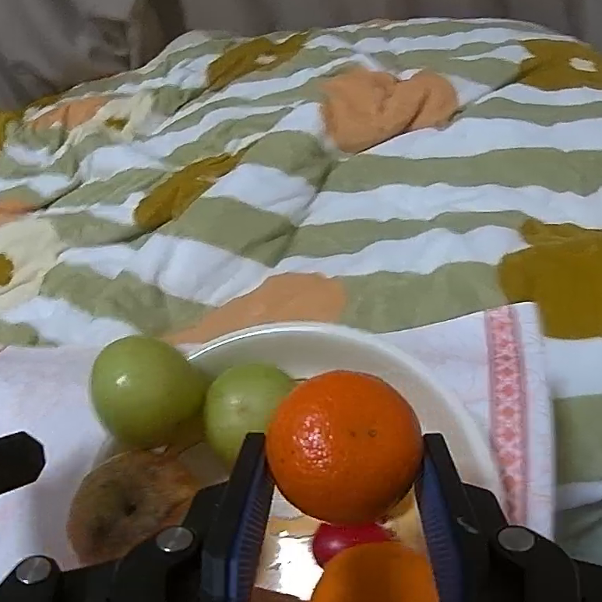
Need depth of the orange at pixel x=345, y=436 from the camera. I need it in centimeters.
I'd estimate 10.2 centimeters.
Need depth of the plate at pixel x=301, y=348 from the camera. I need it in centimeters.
I'd estimate 24.7 centimeters.
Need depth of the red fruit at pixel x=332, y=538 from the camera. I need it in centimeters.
I'd estimate 18.8 centimeters.
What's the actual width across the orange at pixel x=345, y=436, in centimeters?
About 3.5 centimeters across.
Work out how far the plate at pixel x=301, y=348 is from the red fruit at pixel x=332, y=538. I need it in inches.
Approximately 3.9 inches.
